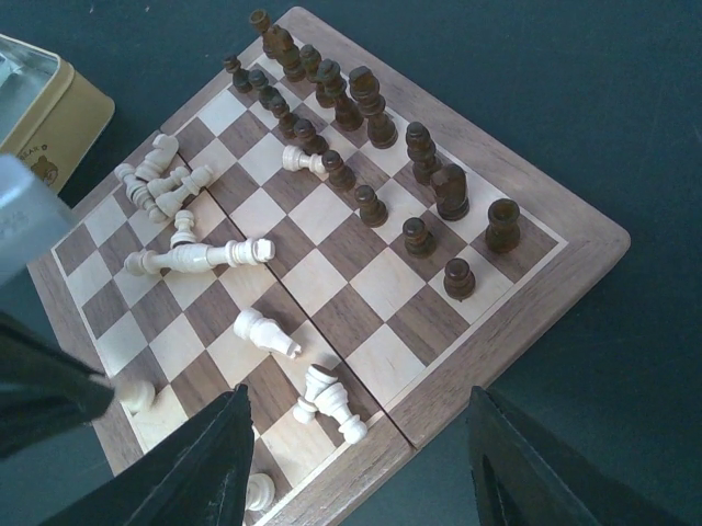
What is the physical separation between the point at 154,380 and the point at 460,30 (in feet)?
1.010

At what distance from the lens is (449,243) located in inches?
8.86

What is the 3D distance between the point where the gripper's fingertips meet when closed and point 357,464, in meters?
0.123

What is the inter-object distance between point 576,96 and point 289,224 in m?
0.190

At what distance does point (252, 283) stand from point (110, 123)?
25.2 cm

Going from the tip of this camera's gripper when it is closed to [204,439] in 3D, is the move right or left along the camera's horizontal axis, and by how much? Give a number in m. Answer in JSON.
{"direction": "left", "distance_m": 0.026}

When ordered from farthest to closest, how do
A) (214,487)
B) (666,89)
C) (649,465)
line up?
(666,89) > (649,465) > (214,487)

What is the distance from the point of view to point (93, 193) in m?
0.324

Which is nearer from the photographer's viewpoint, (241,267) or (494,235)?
(494,235)

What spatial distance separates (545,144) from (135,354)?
0.915 ft

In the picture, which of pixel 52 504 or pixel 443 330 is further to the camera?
pixel 52 504

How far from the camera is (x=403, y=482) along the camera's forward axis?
215mm

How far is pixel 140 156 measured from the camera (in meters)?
0.321

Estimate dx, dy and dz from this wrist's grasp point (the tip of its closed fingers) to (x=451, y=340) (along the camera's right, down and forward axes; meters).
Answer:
(0.048, 0.004, 0.113)

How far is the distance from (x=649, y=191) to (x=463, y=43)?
0.512 ft

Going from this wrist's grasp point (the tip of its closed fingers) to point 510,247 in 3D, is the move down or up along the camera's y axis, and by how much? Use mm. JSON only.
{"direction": "up", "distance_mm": 42}

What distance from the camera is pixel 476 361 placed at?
0.202 metres

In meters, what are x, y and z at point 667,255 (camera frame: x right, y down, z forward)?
(0.161, -0.004, 0.213)

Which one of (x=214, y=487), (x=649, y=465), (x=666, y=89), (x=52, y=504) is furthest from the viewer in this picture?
(x=52, y=504)

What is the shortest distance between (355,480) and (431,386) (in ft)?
0.185

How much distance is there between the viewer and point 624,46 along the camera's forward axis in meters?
0.258

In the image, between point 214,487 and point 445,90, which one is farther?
point 445,90

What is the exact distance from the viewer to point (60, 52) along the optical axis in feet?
1.501

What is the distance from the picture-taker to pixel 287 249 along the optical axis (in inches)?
9.98

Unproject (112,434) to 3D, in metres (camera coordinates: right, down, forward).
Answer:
(-0.137, 0.100, 0.249)

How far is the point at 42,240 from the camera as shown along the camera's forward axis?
6.00 inches

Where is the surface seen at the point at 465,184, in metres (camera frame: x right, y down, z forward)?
(0.057, -0.038, 0.204)
